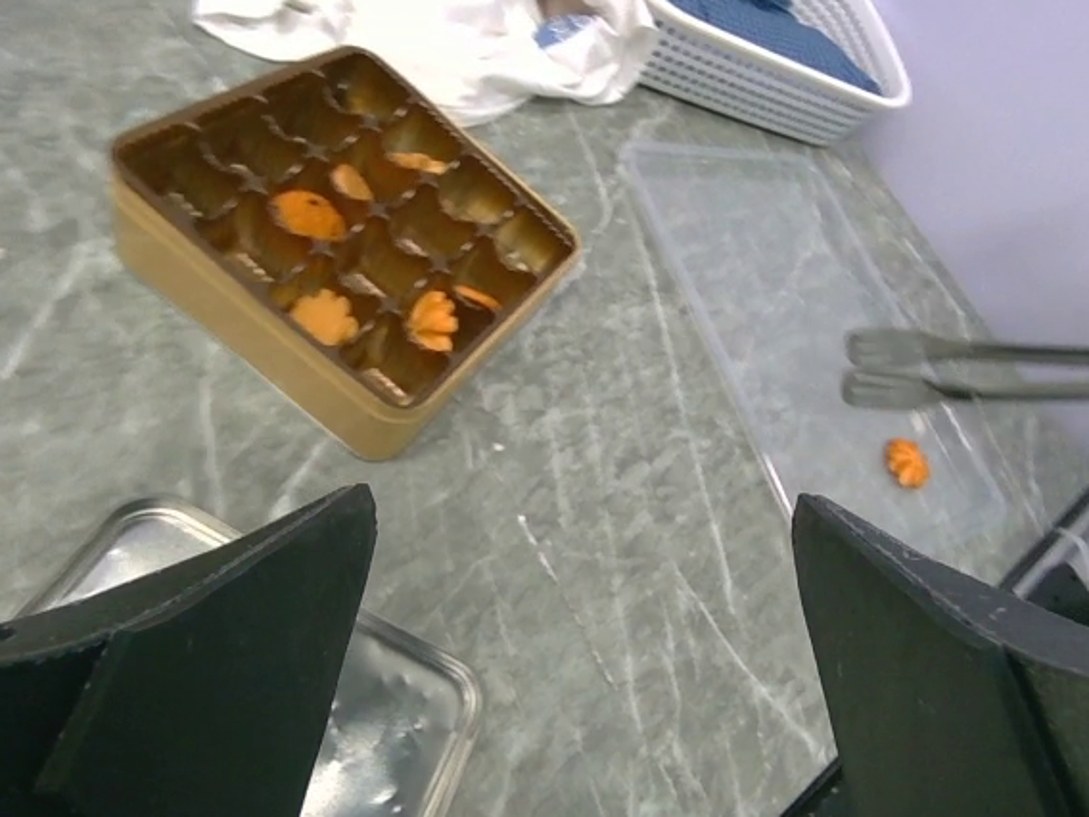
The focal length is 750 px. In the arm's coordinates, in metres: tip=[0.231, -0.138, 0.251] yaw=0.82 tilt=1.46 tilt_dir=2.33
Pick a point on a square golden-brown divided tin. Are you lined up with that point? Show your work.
Square golden-brown divided tin: at (309, 208)
Where the gripper would land, going straight down: (340, 714)
Gap right in the image ≈ -0.073 m
Gap up in the image ≈ 0.235 m
Image right, in the arm's axes = (cos(yaw), sin(yaw)) = (cos(0.82), sin(0.82)) = (0.682, 0.731)
Image up, in the arm's axes = (-sin(yaw), cos(yaw)) = (-0.731, 0.682)
Move = gap right × image right + gap up × image up = -0.073 × (0.682, 0.731) + 0.235 × (-0.731, 0.682) = (-0.222, 0.107) m
Goal = tip + move = (0.231, -0.138) + (-0.222, 0.107) = (0.009, -0.031) m
Distance to move = √((-0.222)² + 0.107²) = 0.246 m
Lined up (within 0.02 m)? 0.246 ≥ 0.02, so no
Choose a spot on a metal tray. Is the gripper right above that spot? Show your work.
Metal tray: at (397, 739)
Where the gripper would land, going straight down: (340, 714)
Gap right in the image ≈ 0.027 m
Gap up in the image ≈ -0.008 m
Image right, in the arm's axes = (cos(yaw), sin(yaw)) = (cos(0.82), sin(0.82)) = (0.682, 0.731)
Image up, in the arm's axes = (-sin(yaw), cos(yaw)) = (-0.731, 0.682)
Move = gap right × image right + gap up × image up = 0.027 × (0.682, 0.731) + (-0.008) × (-0.731, 0.682) = (0.024, 0.014) m
Goal = tip + move = (0.231, -0.138) + (0.024, 0.014) = (0.255, -0.124) m
Distance to move = √(0.024² + 0.014²) = 0.028 m
Lined up (within 0.02 m)? 0.028 ≥ 0.02, so no
